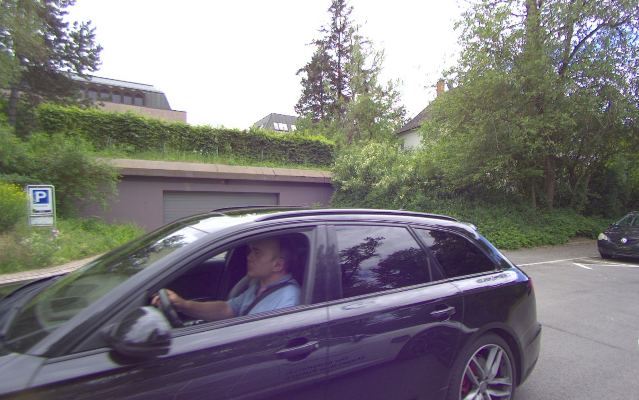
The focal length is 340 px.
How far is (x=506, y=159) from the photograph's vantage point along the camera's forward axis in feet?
43.7

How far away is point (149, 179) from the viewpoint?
15061mm

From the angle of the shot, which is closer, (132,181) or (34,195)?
(34,195)

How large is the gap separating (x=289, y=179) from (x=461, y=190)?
8.84m

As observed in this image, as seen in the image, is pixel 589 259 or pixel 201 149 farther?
pixel 201 149

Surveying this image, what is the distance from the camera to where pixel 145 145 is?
16406mm

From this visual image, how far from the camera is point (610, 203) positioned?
1529cm

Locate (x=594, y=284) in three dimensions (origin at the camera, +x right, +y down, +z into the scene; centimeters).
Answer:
(520, 154, 636)

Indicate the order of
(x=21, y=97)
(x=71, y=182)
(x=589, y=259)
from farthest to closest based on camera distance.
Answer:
(x=21, y=97) → (x=71, y=182) → (x=589, y=259)

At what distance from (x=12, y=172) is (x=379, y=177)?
12.1 m

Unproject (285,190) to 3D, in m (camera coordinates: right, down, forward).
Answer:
(-1.83, -0.46, 18.20)

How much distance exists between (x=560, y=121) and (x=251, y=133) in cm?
1393

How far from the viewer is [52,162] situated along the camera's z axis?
1136 centimetres

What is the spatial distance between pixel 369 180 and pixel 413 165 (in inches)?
83.6

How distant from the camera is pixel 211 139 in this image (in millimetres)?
17833

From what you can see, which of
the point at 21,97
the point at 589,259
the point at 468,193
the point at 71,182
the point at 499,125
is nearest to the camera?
the point at 589,259

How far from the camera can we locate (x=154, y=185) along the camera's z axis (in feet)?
49.8

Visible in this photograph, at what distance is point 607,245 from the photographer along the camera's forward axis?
32.6ft

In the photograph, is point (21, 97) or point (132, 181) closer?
point (132, 181)

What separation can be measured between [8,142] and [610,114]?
2013cm

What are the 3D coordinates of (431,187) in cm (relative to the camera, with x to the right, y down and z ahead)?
(476, -51, 1438)

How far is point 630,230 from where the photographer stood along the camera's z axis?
9516mm

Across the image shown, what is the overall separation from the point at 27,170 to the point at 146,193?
14.1 ft
